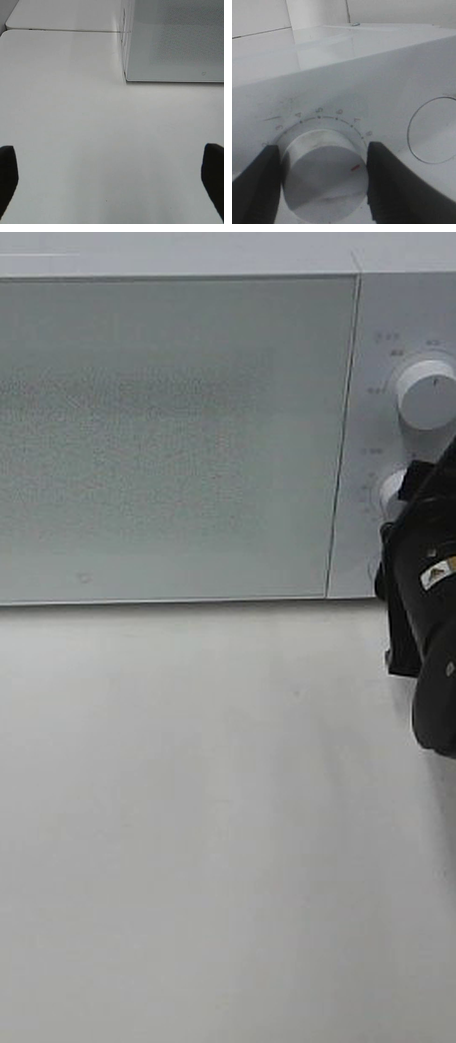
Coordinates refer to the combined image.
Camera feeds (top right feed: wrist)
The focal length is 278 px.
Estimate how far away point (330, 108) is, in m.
0.124
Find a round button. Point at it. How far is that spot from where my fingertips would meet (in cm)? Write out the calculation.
Where the fingertips would meet: pixel (318, 165), depth: about 12.0 cm
Round button: pixel (438, 130), depth: about 13.7 cm
Ahead = object depth - fingertip depth = 13.7 - 12.0 = 1.7 cm
Right of the fingertips: about 5.8 cm
Down from the fingertips: about -1.3 cm
Distance = sqrt(ahead^2 + right^2 + down^2) = sqrt(1.7^2 + 5.8^2 + (-1.3)^2) = 6.2 cm
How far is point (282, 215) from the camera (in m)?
0.134
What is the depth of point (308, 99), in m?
0.122
